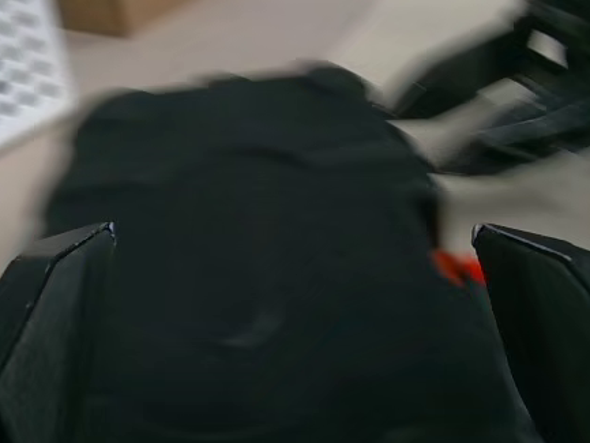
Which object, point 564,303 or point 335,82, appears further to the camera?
point 335,82

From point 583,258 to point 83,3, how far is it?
46.6 cm

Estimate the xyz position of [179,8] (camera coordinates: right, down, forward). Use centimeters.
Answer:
(-10.8, -19.9, 49.2)

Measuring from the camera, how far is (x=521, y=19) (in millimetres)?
232

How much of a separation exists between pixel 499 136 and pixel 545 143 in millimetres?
16

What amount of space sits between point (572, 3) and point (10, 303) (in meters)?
0.222

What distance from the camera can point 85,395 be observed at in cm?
7.8

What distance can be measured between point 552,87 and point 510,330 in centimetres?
13.7

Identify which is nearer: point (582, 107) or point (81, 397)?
point (81, 397)

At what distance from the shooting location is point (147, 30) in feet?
1.510

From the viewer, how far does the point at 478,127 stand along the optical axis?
0.652ft

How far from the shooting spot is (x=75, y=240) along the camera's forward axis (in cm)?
8.4

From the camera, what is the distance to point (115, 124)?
0.203 meters

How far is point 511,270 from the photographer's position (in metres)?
0.093

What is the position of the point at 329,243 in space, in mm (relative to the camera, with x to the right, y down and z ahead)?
(8, 6, 138)

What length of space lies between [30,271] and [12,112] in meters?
0.268

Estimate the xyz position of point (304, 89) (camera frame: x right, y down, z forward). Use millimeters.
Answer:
(4, -52, 214)

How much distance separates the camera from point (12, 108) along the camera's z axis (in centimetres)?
29.6

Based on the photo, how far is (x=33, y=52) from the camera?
0.966 ft

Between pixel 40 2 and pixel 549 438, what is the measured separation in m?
0.315
